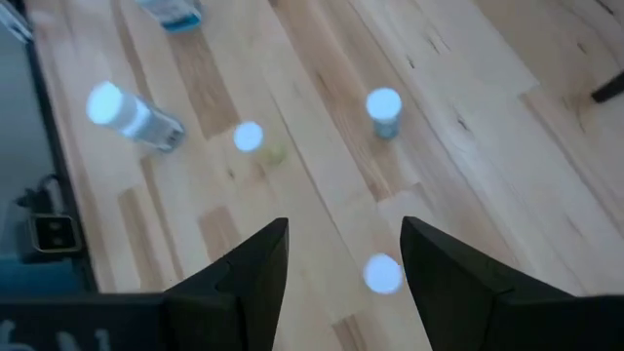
Looking down the gripper's axis, how far ahead of the tips is the small white-capped bottle at (118, 110)?
A. 41.0 centimetres
B. 86.7 centimetres
C. 183.5 centimetres
D. 19.4 centimetres
D. 19.4 centimetres

Tell me the sideways distance I'd have to cover to line up with the blue bottle at (176, 14).
A. right by 17.2 centimetres
B. left by 17.2 centimetres
B. left by 17.2 centimetres

L/R offset to the small white-capped bottle at (118, 110) from the tips?
A. left by 19.2 centimetres
B. right by 19.2 centimetres
A. left by 19.2 centimetres

From the hand camera, give the blue bottle at (176, 14)'s vertical offset from the gripper centerline.
A. up by 10.5 centimetres
B. down by 10.5 centimetres
A. up by 10.5 centimetres

Looking through the wrist camera, do I go up or down to face the small white-capped bottle at (118, 110) head-on?
A. up
B. down
A. up

What is the depth gap between the gripper fingertips and the blue bottle at (176, 14), along the approach direction only?
A. 55.9 centimetres
B. 31.0 centimetres
B. 31.0 centimetres

